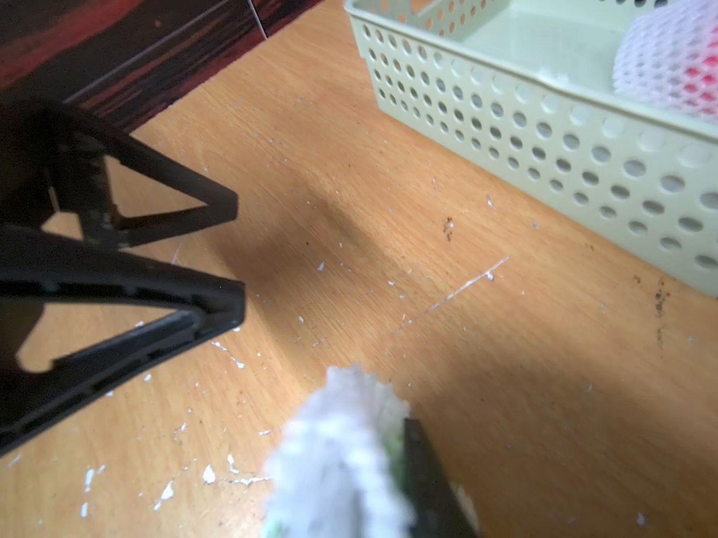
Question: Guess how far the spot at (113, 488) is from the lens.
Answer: 18.4 cm

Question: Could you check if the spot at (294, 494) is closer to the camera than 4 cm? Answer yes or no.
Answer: No

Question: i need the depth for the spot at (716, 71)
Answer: 16.6 cm

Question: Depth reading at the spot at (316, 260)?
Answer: 22.4 cm

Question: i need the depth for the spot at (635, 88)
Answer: 20.7 cm

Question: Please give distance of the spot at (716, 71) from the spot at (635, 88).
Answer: 4.4 cm

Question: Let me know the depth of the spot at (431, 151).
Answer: 24.6 cm

